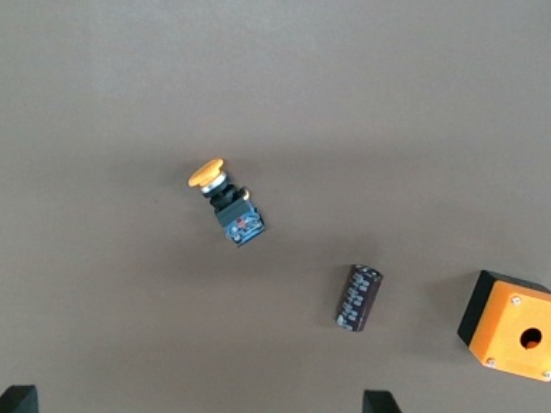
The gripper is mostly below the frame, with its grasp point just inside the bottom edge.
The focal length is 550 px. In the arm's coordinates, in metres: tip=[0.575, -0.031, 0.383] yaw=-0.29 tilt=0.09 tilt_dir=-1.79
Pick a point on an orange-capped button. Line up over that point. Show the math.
Orange-capped button: at (229, 203)
Spot straight below the gripper: (223, 189)
Offset right in the picture ≈ 0.004 m
Offset up in the picture ≈ -0.014 m
Picture right, in the arm's axes = (cos(yaw), sin(yaw)) = (cos(-0.29), sin(-0.29)) = (0.958, -0.286)
Picture up, in the arm's axes = (-sin(yaw), cos(yaw)) = (0.286, 0.958)
Move = offset right × picture right + offset up × picture up = 0.004 × (0.958, -0.286) + (-0.014) × (0.286, 0.958) = (0.000, -0.015) m
New position = tip + move = (0.575, -0.031) + (0.000, -0.015) = (0.575, -0.046) m
Distance to move = √(0.000² + (-0.015)²) = 0.015 m
Lined up before moving (within 0.02 m)? 0.015 < 0.02, so yes
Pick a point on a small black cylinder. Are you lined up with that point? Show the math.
Small black cylinder: at (359, 296)
Spot straight below the gripper: (223, 189)
Offset right in the picture ≈ 0.131 m
Offset up in the picture ≈ -0.109 m
Picture right, in the arm's axes = (cos(yaw), sin(yaw)) = (cos(-0.29), sin(-0.29)) = (0.958, -0.286)
Picture up, in the arm's axes = (-sin(yaw), cos(yaw)) = (0.286, 0.958)
Move = offset right × picture right + offset up × picture up = 0.131 × (0.958, -0.286) + (-0.109) × (0.286, 0.958) = (0.094, -0.142) m
New position = tip + move = (0.575, -0.031) + (0.094, -0.142) = (0.669, -0.173) m
Distance to move = √(0.094² + (-0.142)²) = 0.170 m
Lined up (within 0.02 m)? 0.170 ≥ 0.02, so no
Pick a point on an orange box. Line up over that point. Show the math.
Orange box: at (520, 326)
Spot straight below the gripper: (223, 189)
Offset right in the picture ≈ 0.277 m
Offset up in the picture ≈ -0.130 m
Picture right, in the arm's axes = (cos(yaw), sin(yaw)) = (cos(-0.29), sin(-0.29)) = (0.958, -0.286)
Picture up, in the arm's axes = (-sin(yaw), cos(yaw)) = (0.286, 0.958)
Move = offset right × picture right + offset up × picture up = 0.277 × (0.958, -0.286) + (-0.130) × (0.286, 0.958) = (0.228, -0.204) m
New position = tip + move = (0.575, -0.031) + (0.228, -0.204) = (0.803, -0.235) m
Distance to move = √(0.228² + (-0.204)²) = 0.306 m
Lined up before moving (within 0.02 m)? 0.306 ≥ 0.02, so no
